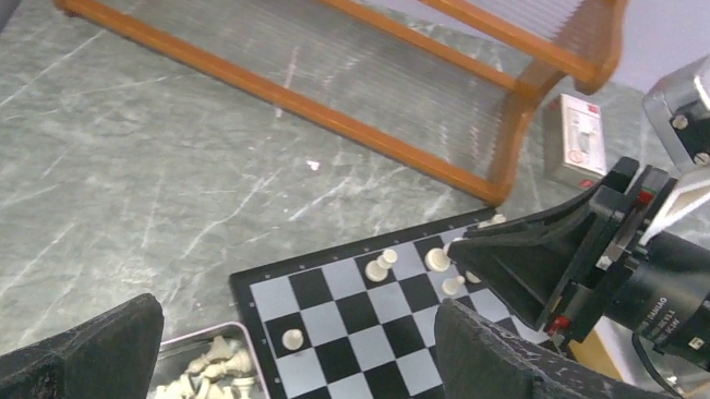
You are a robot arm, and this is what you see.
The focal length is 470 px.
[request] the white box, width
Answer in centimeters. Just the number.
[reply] 6.3
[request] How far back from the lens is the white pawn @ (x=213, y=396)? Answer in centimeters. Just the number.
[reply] 34.8
